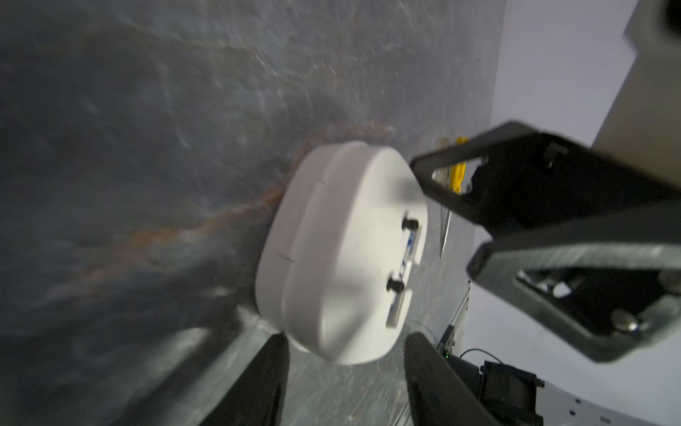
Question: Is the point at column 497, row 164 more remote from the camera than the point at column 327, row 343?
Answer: yes

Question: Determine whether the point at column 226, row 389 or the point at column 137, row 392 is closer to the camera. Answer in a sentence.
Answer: The point at column 137, row 392 is nearer.

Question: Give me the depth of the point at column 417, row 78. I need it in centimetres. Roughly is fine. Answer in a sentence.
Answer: It's roughly 20 cm from the lens.

